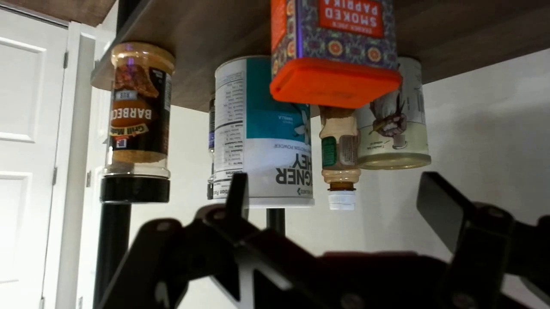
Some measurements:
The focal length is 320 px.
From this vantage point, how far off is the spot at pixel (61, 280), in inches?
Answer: 75.6 inches
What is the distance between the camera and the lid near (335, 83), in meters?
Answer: 0.163 meters
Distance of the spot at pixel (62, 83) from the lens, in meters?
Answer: 2.084 meters
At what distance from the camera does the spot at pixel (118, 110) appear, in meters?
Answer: 0.264 meters
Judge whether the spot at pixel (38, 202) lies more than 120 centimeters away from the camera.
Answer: yes
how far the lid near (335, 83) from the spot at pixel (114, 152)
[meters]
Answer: 0.192 meters
